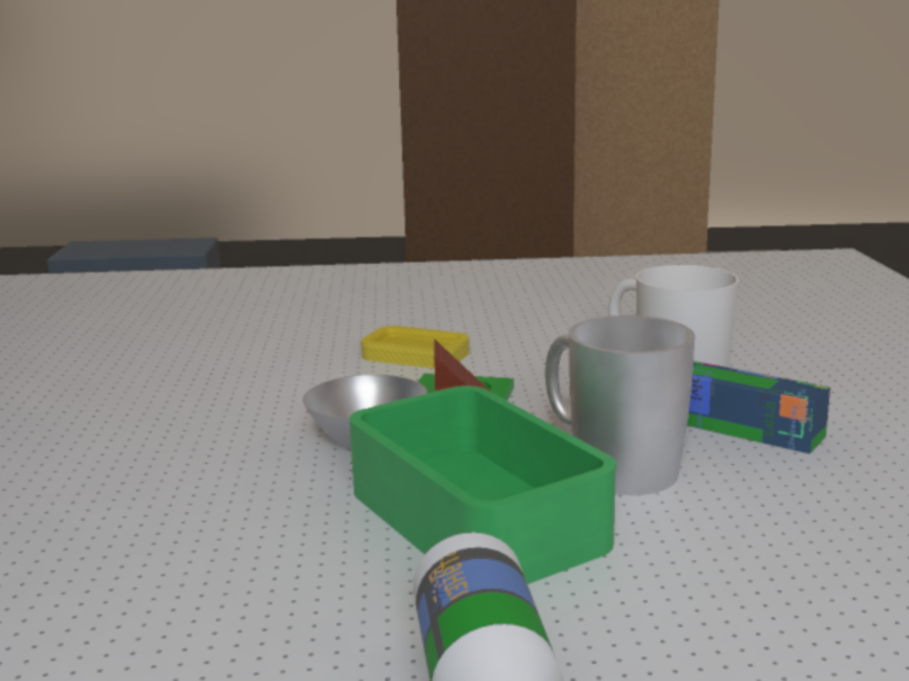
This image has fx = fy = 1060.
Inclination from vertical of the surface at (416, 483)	0°
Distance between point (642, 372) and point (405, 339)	0.377 m
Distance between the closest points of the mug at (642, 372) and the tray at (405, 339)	0.189 m
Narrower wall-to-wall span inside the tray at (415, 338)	0.043 m
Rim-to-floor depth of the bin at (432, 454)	0.047 m
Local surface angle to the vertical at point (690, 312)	3°
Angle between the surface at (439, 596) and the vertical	46°
